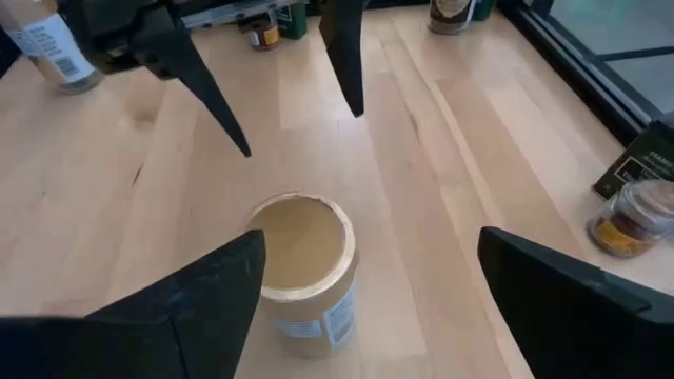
How much approach distance remains between the fingertips and the jar at <300, 273>? Roughly is fine. 3 centimetres
Relative to the TCP, is the jar at <300, 273> off to the right? True or false? false
In the camera's picture, would you move the gripper up or down to point at the jar at <300, 273>? down
